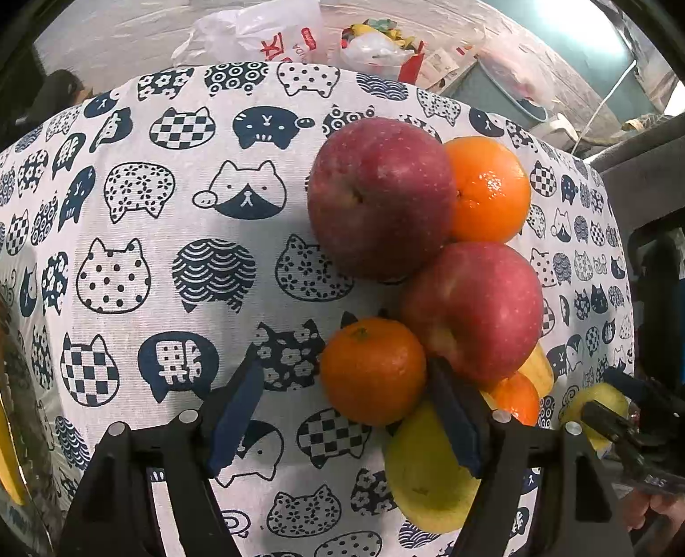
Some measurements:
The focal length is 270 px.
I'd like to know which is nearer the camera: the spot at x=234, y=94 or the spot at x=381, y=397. Between the spot at x=234, y=94 and the spot at x=381, y=397, the one closer to the camera is the spot at x=381, y=397.
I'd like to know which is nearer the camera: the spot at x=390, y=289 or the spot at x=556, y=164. Between the spot at x=390, y=289 and the spot at x=556, y=164, the one closer to the camera is the spot at x=390, y=289.
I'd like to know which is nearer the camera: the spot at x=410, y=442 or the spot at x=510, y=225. Between the spot at x=410, y=442 and the spot at x=510, y=225, the one closer to the camera is the spot at x=410, y=442.
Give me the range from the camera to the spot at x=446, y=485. The distance from the camera to the spot at x=446, y=485 is 7.8 centimetres.
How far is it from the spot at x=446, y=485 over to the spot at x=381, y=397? The Euclidean distance from the spot at x=446, y=485 to the spot at x=381, y=397 measures 4.7 centimetres.
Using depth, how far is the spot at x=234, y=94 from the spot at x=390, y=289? The estimated distance from the spot at x=390, y=289 to the spot at x=234, y=94 is 15.6 centimetres.
